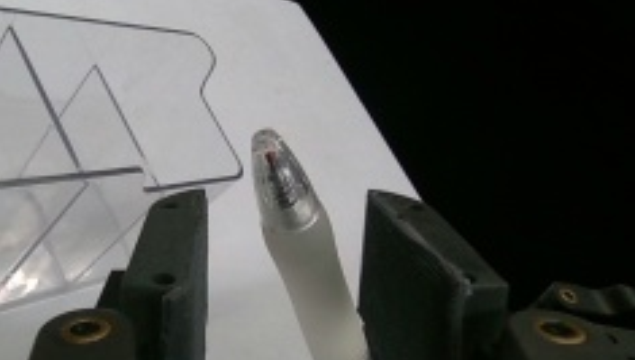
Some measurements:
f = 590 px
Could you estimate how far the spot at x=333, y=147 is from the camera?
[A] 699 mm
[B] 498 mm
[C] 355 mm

[B]

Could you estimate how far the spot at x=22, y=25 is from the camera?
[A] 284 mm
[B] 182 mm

[B]

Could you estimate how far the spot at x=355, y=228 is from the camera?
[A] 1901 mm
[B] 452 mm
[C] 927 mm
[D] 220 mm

[B]

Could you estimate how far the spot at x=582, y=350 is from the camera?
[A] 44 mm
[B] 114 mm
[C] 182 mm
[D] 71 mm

[D]

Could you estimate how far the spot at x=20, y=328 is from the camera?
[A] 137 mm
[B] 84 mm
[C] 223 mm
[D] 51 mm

[C]

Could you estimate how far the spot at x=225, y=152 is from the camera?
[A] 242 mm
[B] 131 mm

[A]

